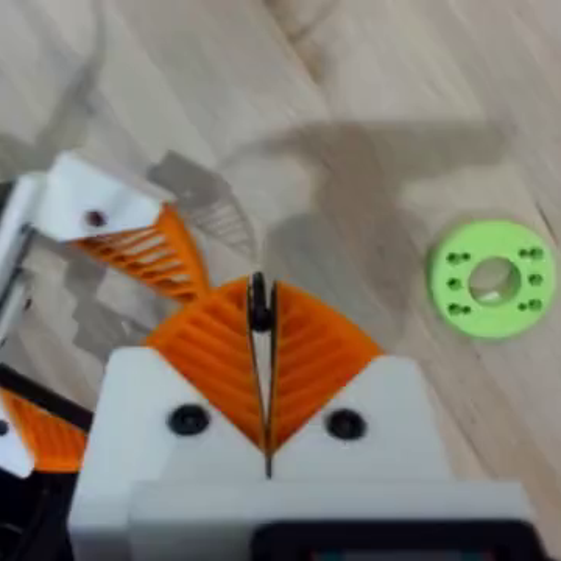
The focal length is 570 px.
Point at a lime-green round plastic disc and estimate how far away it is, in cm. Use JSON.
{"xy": [493, 314], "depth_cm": 42.2}
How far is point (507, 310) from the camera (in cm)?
42.0
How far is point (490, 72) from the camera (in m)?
0.406
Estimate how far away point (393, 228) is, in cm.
43.5
